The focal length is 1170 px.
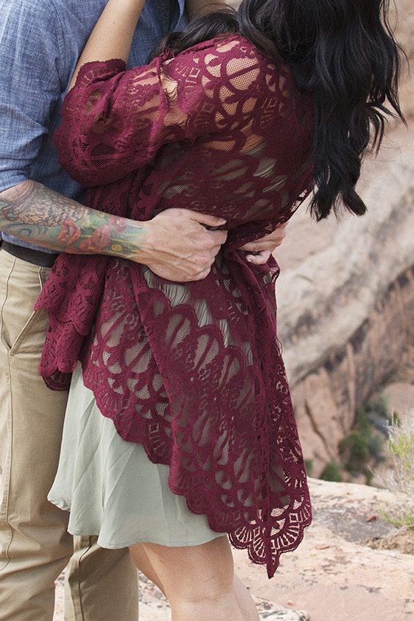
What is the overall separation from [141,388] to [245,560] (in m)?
3.15

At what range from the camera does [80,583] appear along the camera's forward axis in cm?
332

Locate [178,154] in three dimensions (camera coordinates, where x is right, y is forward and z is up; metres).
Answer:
(-0.06, 2.60, 0.35)

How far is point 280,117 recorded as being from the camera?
8.16ft

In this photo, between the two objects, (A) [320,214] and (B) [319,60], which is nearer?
(B) [319,60]

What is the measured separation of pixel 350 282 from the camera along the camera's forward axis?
52.6 ft

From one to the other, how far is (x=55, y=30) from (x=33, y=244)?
499mm

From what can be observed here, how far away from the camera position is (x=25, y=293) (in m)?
2.90

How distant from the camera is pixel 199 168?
2.58 metres

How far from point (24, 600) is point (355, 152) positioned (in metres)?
1.41

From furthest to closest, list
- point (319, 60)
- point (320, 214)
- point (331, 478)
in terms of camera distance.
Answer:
point (331, 478) → point (320, 214) → point (319, 60)

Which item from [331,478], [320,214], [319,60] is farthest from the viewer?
[331,478]

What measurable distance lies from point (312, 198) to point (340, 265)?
13.3 meters

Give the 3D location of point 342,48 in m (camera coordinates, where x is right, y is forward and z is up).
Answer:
(0.29, 2.45, 0.55)

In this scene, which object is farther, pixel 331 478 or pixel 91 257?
pixel 331 478

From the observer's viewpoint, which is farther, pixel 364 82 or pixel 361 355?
pixel 361 355

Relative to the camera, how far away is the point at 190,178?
2605 mm

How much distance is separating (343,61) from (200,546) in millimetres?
1121

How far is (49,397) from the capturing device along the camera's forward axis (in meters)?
2.89

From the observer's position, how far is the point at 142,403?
2.58m

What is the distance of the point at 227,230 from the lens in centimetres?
274

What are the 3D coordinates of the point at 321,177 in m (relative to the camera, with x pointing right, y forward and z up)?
(0.26, 2.68, 0.30)

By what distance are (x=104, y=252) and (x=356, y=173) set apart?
1.97ft
